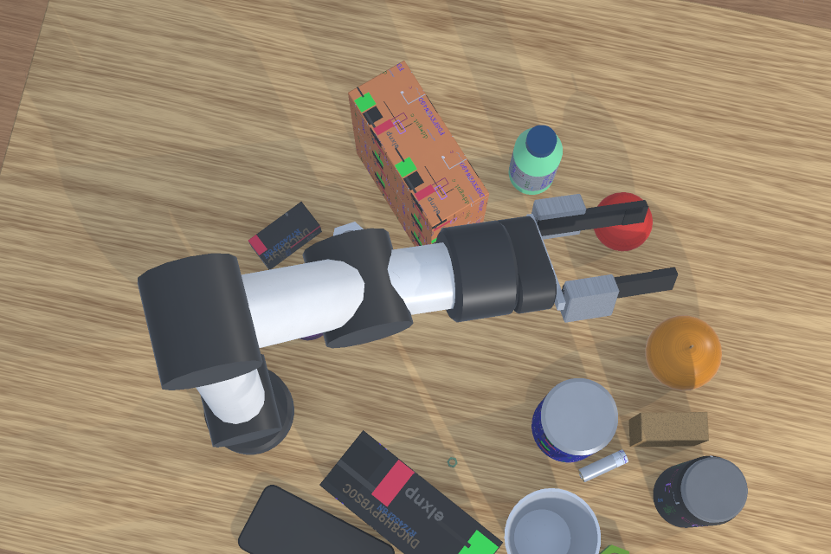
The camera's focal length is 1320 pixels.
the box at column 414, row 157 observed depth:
1.22 m.
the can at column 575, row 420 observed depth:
1.26 m.
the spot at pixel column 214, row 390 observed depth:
1.01 m.
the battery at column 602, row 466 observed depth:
1.35 m.
